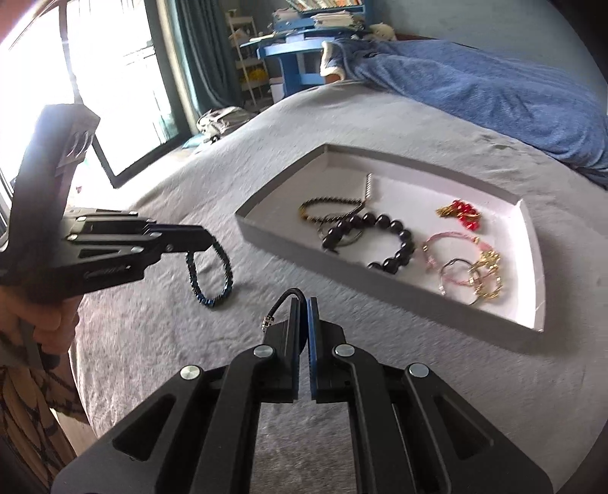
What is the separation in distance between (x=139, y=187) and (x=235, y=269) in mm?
1582

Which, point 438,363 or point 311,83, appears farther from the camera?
point 311,83

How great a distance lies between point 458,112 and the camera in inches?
23.36

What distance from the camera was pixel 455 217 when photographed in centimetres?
22.5

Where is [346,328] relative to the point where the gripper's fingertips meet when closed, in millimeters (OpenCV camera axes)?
(33, 22, 35)

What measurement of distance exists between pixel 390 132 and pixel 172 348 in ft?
1.681

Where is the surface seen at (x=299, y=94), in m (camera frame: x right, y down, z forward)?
(-0.006, -0.486, 0.620)

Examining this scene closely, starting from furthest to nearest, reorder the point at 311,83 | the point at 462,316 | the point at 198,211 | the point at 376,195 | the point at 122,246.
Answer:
the point at 311,83
the point at 198,211
the point at 376,195
the point at 462,316
the point at 122,246

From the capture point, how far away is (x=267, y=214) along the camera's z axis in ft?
0.833

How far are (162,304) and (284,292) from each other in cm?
12.7

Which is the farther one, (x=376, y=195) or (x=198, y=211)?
(x=198, y=211)

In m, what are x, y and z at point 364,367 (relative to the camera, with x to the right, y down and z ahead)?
(0.021, 0.039, 0.069)

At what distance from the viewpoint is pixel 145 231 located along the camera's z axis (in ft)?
0.482

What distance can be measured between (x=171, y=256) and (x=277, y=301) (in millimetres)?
150

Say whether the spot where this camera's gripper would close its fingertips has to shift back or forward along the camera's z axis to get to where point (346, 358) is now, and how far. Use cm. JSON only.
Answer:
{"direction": "back", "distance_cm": 5.5}

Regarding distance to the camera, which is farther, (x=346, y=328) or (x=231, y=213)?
(x=231, y=213)

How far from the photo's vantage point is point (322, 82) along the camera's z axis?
1474 mm

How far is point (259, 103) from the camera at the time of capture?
1816 millimetres

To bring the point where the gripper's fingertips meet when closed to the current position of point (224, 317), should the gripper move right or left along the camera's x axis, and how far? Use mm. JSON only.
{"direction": "left", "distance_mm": 66}

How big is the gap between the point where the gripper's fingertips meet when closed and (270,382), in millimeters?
64

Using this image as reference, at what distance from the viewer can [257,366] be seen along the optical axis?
0.070 metres

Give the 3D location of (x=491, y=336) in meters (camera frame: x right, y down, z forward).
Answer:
(0.145, 0.067, 0.125)

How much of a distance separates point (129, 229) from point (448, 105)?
0.961m

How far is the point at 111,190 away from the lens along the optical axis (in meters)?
1.389

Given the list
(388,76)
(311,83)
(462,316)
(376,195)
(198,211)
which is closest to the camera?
(462,316)

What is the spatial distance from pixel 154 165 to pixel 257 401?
198.3cm

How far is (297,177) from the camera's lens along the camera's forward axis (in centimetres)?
28.7
